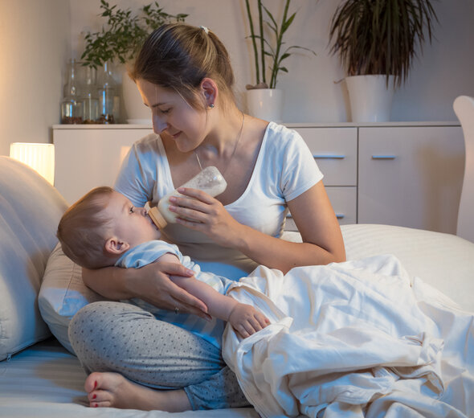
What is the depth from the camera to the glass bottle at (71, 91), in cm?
322.3
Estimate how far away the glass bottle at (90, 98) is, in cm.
325.2
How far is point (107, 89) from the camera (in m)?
3.266
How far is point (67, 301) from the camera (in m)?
1.174
